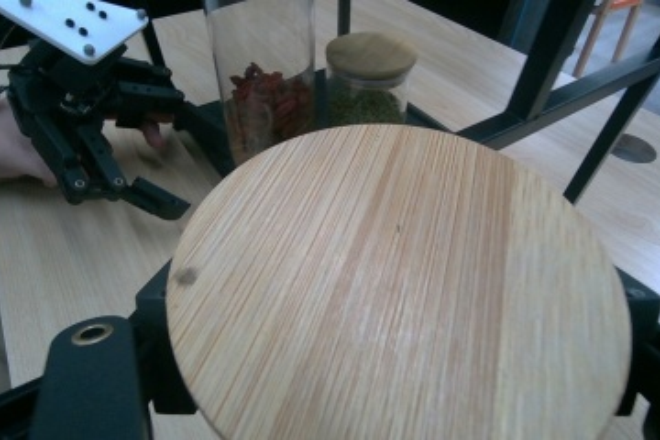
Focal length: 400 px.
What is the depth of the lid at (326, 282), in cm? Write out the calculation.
True size ≈ 7.7 cm
Opposite edges: (167, 282), (620, 282)
Size in the image = 620 - 167 = 453 px
Distance = focal length · true size / size in the image = 400 · 7.7 / 453 = 6.8 cm
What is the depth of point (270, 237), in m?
0.074
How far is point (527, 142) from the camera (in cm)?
38.7
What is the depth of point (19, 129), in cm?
27.0
